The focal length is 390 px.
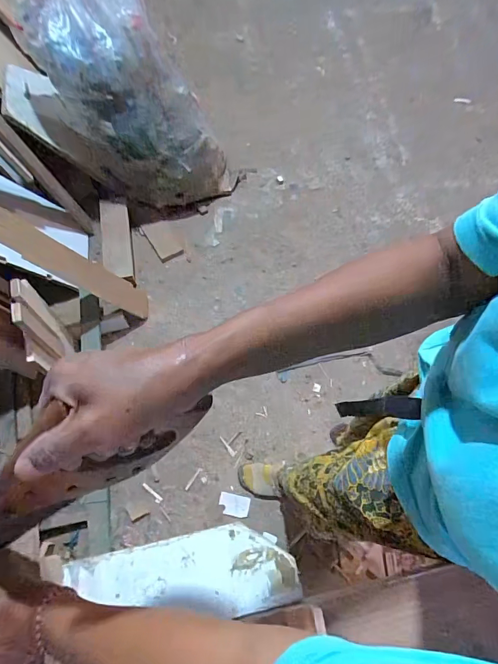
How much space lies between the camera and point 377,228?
4.981 feet

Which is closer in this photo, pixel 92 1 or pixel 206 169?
pixel 92 1

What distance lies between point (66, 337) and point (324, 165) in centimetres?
121.0

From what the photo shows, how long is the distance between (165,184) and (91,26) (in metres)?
0.46

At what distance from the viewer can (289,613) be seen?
38.7cm

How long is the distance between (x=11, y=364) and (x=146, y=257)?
57.6cm

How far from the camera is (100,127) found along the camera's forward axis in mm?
1279

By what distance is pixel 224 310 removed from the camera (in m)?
1.39

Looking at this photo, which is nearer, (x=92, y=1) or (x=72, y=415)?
(x=72, y=415)

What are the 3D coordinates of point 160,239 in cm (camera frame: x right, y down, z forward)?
(-32.9, -33.4, 148.7)

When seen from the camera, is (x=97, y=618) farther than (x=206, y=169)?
No

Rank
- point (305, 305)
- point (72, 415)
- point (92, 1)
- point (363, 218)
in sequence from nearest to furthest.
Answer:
1. point (72, 415)
2. point (305, 305)
3. point (92, 1)
4. point (363, 218)

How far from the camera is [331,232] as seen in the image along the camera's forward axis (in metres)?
1.50

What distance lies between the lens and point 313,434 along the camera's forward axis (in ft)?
3.99

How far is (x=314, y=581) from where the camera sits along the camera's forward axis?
0.99 metres

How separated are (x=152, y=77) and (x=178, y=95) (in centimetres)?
10.0

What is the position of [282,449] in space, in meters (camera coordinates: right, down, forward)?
(0.103, 0.371, 1.204)

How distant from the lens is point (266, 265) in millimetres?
1440

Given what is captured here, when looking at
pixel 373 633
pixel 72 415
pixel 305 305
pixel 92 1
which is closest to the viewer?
pixel 72 415

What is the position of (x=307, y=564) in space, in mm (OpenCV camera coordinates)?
(158, 633, 1018)

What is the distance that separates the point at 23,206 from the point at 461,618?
152.4 cm

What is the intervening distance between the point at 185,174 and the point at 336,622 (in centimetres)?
140.1

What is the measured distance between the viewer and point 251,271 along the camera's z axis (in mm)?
1437
